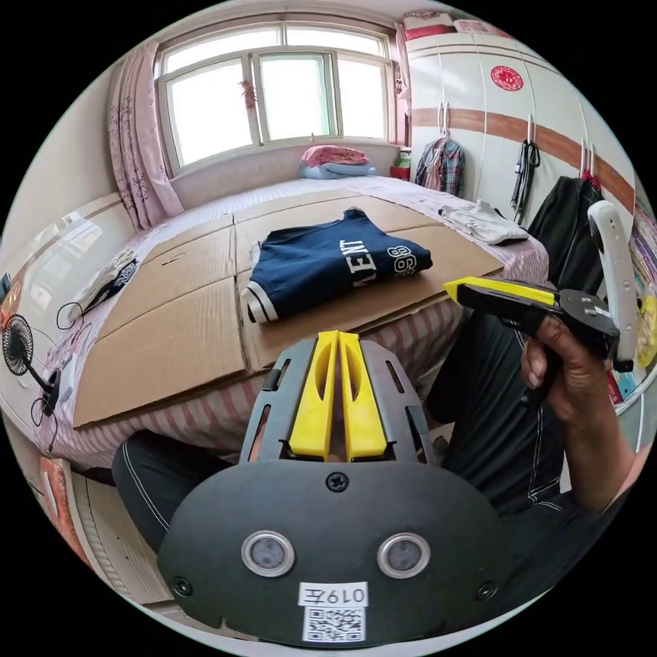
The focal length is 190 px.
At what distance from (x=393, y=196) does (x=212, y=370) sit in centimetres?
132.0

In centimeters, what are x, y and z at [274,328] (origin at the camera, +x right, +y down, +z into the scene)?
(-10.0, -0.9, 32.4)

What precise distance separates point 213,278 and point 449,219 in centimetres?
92.2

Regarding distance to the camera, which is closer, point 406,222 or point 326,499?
point 326,499

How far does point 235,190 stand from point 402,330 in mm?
2444

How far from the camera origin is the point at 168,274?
509 mm

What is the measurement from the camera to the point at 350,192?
3.235 ft

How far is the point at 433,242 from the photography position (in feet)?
1.66

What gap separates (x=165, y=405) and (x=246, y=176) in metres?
2.46

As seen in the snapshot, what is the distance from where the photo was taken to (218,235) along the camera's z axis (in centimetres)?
68.0

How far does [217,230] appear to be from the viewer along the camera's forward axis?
73.9cm

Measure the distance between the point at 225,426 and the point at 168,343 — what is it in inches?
7.99

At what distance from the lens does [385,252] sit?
0.35 metres

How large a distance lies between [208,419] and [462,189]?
269.7cm

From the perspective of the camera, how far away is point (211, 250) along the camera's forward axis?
57.9 centimetres

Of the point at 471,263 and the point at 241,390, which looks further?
the point at 471,263

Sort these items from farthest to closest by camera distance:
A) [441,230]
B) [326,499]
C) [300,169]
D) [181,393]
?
[300,169] > [441,230] > [181,393] > [326,499]

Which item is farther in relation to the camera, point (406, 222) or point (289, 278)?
point (406, 222)

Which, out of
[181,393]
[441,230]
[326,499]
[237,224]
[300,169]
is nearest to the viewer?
[326,499]

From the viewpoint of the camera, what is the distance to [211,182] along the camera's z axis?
1.49 m

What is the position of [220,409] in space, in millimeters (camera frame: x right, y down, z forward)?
(-182, 124, 270)

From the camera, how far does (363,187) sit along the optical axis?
1.22m

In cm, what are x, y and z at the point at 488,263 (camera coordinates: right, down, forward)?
(47.4, -21.1, 44.7)
